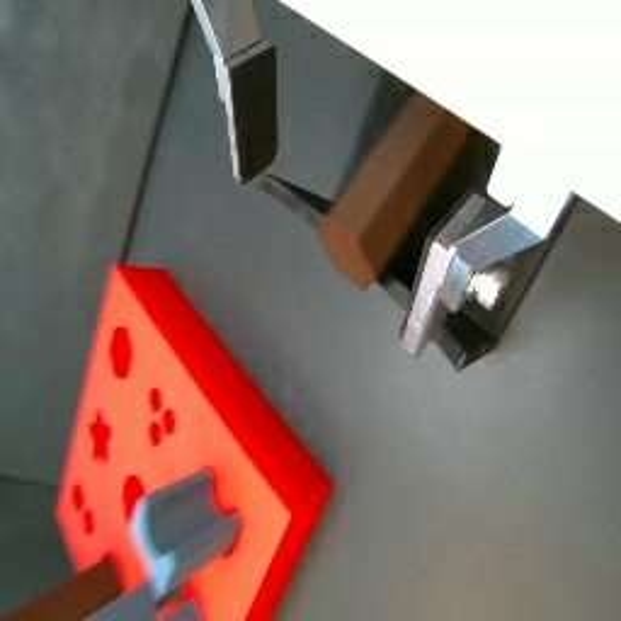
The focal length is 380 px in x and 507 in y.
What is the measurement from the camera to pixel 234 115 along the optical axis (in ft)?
0.479

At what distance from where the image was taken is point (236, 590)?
246mm

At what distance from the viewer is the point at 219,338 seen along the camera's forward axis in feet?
1.069

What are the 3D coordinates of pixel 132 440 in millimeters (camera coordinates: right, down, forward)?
(-143, 80, 316)

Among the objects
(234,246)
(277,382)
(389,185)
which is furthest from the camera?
(234,246)

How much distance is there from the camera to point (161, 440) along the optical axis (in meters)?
0.292

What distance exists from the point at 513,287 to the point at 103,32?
1.190ft

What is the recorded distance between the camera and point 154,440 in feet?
0.995

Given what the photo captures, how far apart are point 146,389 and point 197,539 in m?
0.117

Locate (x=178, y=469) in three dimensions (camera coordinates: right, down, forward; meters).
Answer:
(-0.092, 0.087, 0.280)

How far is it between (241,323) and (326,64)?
0.521 ft

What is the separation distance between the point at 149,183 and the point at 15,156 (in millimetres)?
120

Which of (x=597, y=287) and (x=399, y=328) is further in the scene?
(x=399, y=328)

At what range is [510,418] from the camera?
198 millimetres

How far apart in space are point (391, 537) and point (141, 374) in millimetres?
210

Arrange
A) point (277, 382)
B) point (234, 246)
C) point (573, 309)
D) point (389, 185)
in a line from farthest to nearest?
1. point (234, 246)
2. point (277, 382)
3. point (573, 309)
4. point (389, 185)

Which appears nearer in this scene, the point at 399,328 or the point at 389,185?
the point at 389,185

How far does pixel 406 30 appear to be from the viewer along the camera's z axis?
3.02 inches

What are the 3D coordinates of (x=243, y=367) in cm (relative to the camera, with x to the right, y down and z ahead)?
(-4.8, 3.3, 30.9)

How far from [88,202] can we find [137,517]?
262 mm

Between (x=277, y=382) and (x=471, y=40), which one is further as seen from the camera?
(x=277, y=382)

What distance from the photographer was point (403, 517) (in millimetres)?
232

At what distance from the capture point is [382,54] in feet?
0.273
